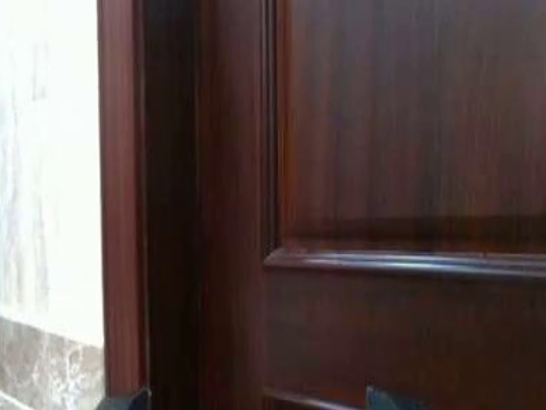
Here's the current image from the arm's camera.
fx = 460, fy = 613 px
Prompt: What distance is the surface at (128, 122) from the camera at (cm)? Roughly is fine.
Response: 59cm, roughly.

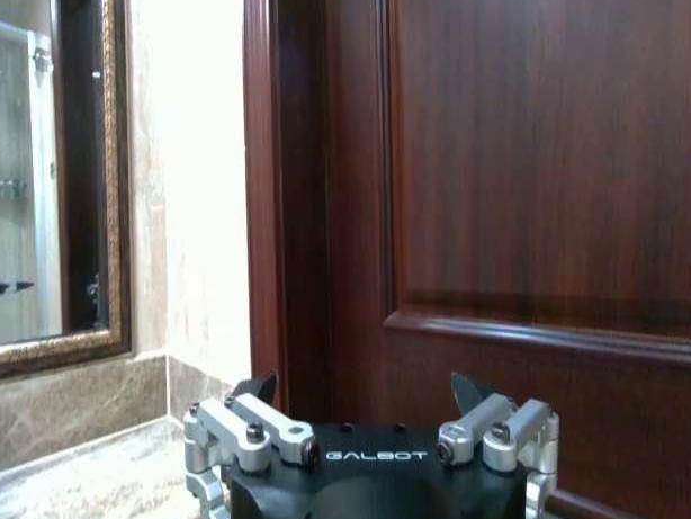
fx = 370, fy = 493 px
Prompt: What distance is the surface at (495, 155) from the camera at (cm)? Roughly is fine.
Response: 44cm, roughly.

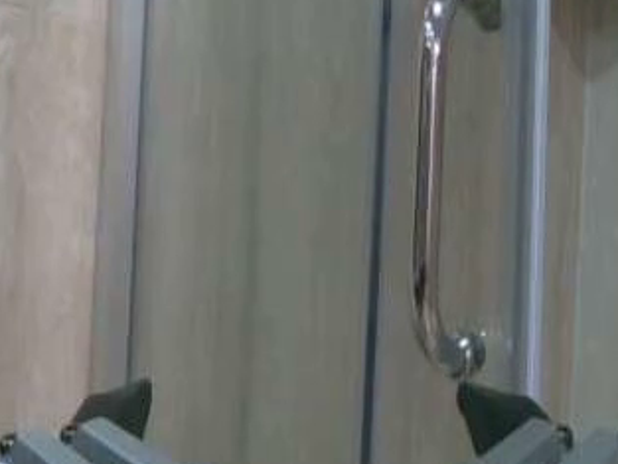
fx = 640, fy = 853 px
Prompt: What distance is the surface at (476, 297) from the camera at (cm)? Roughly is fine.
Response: 33cm, roughly.

